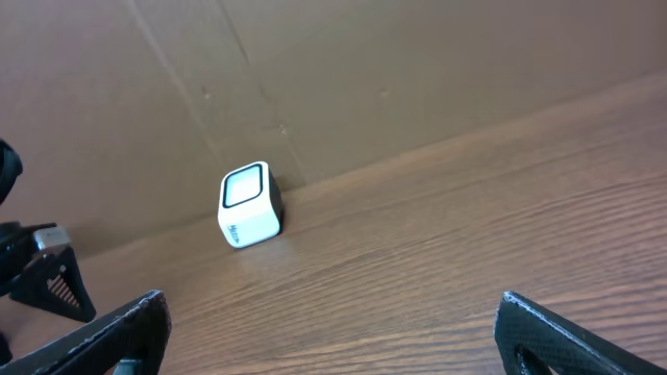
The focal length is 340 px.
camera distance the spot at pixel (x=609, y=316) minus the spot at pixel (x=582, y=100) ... -0.288 metres
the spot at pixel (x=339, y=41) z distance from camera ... 0.536 metres
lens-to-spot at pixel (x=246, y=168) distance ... 0.579 metres
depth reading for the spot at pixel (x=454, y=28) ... 0.514 metres
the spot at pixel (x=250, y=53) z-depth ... 0.558 metres
